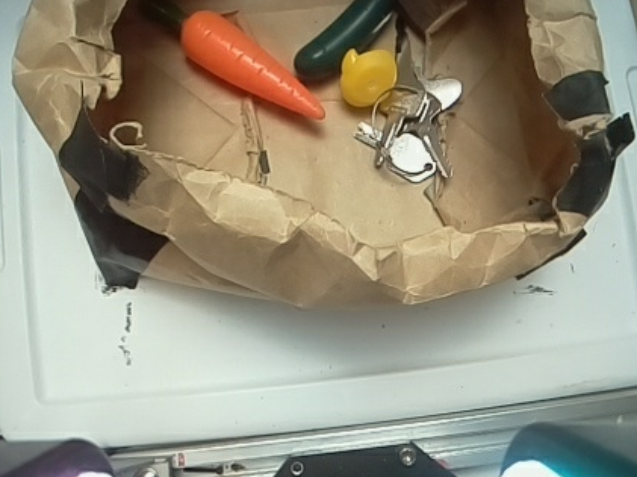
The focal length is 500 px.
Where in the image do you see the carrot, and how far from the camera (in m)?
[250,62], 0.296 m

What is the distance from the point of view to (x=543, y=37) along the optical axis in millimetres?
221

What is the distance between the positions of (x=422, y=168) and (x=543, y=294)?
106 mm

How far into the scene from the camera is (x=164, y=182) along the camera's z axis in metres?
0.196

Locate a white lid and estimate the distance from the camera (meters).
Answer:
(335, 347), 0.293 meters

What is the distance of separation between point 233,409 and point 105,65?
19.3cm

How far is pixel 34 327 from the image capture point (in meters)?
0.291

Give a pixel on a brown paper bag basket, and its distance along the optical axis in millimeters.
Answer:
(291, 233), 191 millimeters

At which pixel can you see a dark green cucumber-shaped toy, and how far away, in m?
(344, 28), 0.304 m

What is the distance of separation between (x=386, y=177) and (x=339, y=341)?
0.102 m

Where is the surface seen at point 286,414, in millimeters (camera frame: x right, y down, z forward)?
(-18, 103, 285)

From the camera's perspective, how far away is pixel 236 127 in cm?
30.8

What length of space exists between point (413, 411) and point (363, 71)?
19.8 centimetres

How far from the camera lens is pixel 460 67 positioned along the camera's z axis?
1.033 ft

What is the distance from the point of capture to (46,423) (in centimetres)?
28.0

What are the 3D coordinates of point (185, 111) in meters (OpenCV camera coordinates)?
(-0.081, -0.078, 0.309)

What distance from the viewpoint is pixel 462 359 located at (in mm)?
295

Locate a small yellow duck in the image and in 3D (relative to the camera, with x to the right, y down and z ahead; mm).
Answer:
(369, 76), at (29, -92, 294)

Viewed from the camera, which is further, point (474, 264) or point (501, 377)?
point (501, 377)

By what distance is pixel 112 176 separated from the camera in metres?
0.199

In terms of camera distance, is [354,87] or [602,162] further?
[354,87]
